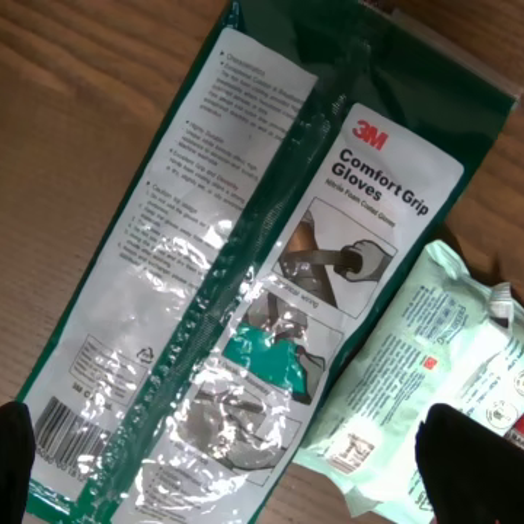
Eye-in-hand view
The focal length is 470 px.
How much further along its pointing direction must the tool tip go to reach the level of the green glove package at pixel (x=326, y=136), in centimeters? 14.4cm
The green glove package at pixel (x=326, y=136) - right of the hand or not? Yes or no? yes
